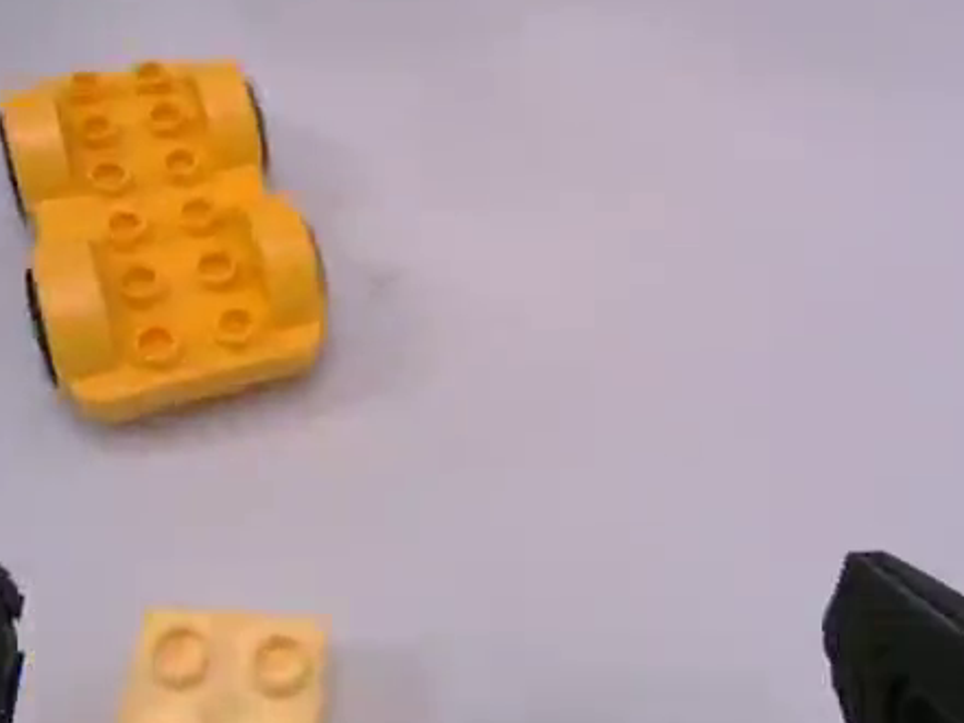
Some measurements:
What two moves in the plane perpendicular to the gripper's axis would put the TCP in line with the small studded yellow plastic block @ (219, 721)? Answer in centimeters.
3.3cm left, 4.8cm down
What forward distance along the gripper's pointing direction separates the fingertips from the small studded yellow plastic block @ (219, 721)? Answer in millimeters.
21mm
